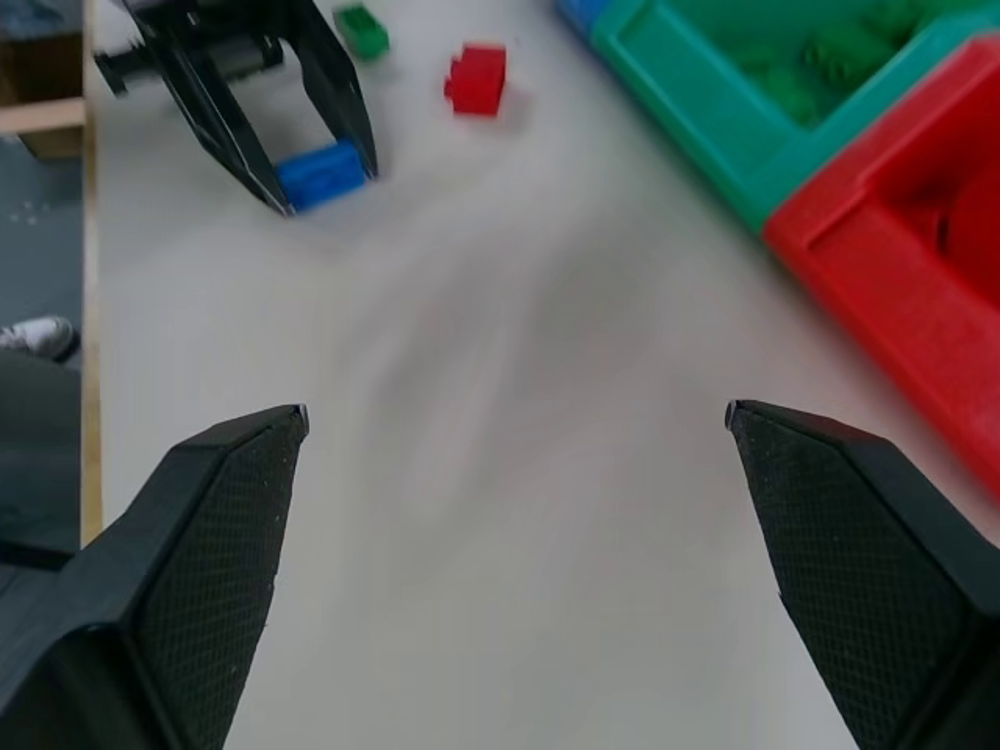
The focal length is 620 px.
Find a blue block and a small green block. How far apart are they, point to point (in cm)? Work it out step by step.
Blue block: at (328, 172), depth ≈ 22.4 cm
Small green block: at (366, 38), depth ≈ 27.8 cm
Gap in the image plane ≈ 7.9 cm
Depth gap = 27.8 - 22.4 = 5.4 cm
Total distance = √(gap in the image plane² + depth gap²) = √(7.9² + 5.4²) = 9.6 cm
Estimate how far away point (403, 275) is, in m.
0.219
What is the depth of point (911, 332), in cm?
16.6
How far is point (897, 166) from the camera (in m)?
0.175
